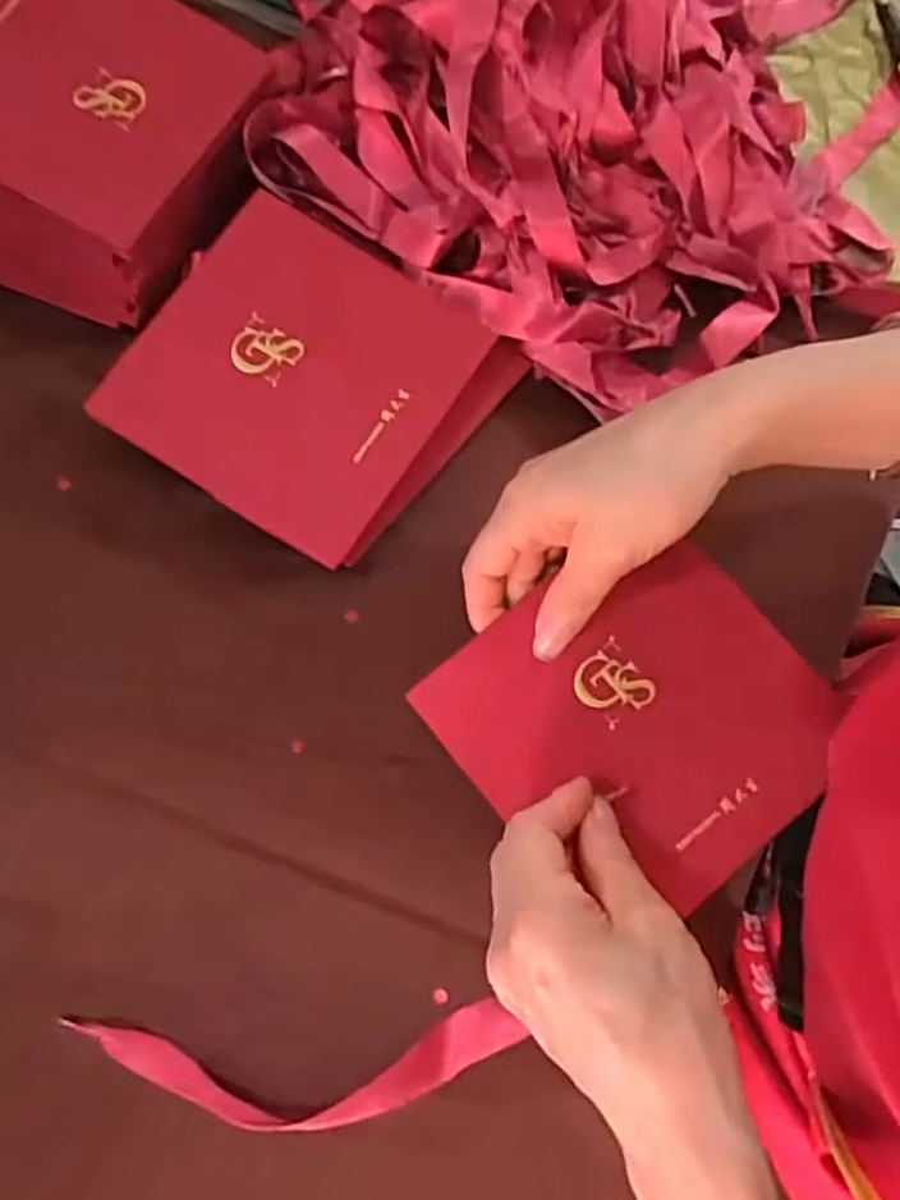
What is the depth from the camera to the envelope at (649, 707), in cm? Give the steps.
Edge pixels: (522, 599), (760, 851)
True size across the line of sight ≈ 14.2 cm
Size in pixels = √((760 - 522)² + (851 - 599)²) = 347 px
Focal length ≈ 800 px
Depth = focal length · true size / size in pixels = 800 · 14.2 / 347 = 32.7 cm
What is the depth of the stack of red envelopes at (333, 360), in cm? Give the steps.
Edge pixels: (180, 284), (431, 481)
True size across the line of sight ≈ 15.3 cm
Size in pixels = √((431 - 180)² + (481 - 284)²) = 319 px
Depth = focal length · true size / size in pixels = 800 · 15.3 / 319 = 38.4 cm
